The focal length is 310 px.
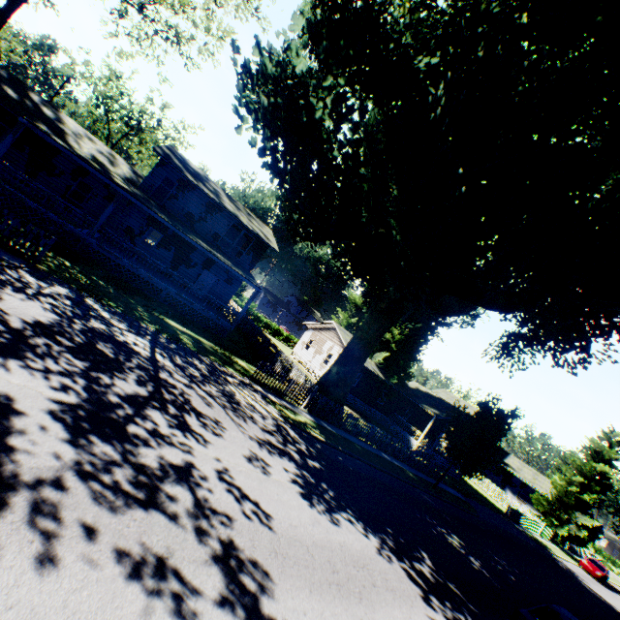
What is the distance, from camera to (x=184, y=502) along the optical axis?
226 inches

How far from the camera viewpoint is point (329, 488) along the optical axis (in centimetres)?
1045

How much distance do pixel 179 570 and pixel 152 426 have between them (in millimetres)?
3453

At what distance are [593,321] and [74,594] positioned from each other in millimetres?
27503

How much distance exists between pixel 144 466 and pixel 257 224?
25175 mm

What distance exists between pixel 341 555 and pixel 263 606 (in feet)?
10.5

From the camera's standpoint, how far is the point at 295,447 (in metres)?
11.9

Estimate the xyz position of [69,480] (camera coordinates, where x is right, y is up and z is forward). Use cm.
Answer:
(-362, -256, 467)

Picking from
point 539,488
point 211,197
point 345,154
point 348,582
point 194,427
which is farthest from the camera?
point 539,488

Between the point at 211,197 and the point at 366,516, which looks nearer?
the point at 366,516

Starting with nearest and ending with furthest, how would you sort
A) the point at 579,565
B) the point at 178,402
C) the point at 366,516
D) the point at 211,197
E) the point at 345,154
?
the point at 178,402 → the point at 366,516 → the point at 345,154 → the point at 211,197 → the point at 579,565

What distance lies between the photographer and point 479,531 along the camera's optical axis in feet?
61.6

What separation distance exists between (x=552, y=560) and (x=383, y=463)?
21672 millimetres

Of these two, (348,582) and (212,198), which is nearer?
(348,582)

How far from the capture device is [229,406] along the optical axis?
11.3 meters

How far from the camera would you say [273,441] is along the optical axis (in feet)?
36.3

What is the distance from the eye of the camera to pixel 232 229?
1193 inches

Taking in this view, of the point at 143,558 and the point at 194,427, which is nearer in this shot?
the point at 143,558

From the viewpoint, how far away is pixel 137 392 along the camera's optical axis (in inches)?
321

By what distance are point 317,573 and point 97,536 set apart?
4307 millimetres

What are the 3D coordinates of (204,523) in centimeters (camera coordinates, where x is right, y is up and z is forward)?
(-189, -385, 558)

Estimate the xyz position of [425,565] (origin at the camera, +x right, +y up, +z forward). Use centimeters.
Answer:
(368, -811, 985)

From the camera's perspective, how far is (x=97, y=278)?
617 inches
